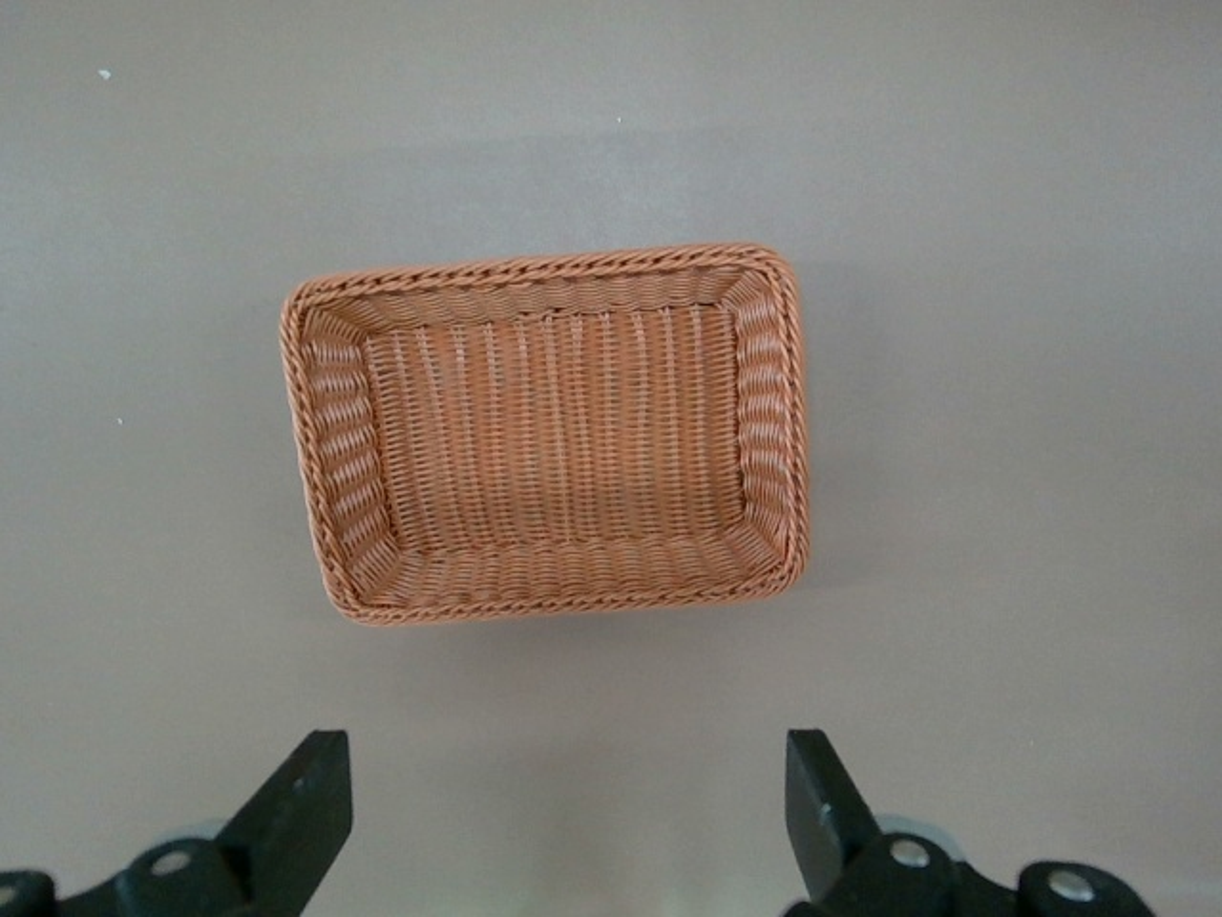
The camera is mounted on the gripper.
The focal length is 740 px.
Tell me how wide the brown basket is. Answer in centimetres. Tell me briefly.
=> Just about 33.0 centimetres.
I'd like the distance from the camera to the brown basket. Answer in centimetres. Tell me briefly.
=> Close to 54.9 centimetres.
